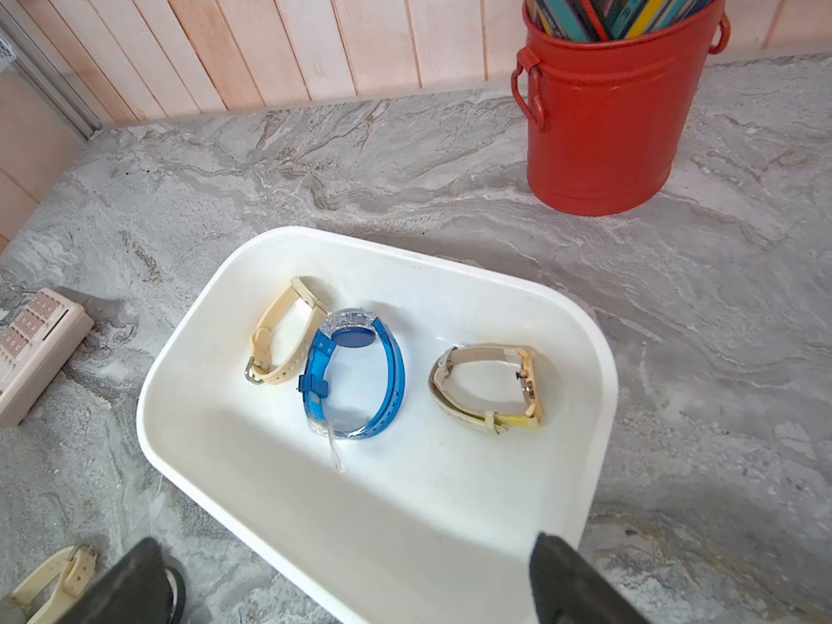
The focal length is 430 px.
**Question:** What's the grasp width for the tan-strapped watch near (x=490, y=421), in cm? No need to be exact. Just the number.
**Answer:** 6

**Question:** how far away is the blue watch near (x=350, y=328) from the camera in this shot
Measure in cm. No need to be exact. Just the number.
**Answer:** 28

**Question:** For the log: distance between the blue watch near (x=350, y=328) and the tan-strapped watch near (x=490, y=421), in cm? No need to be exact. Just the number.
**Answer:** 10

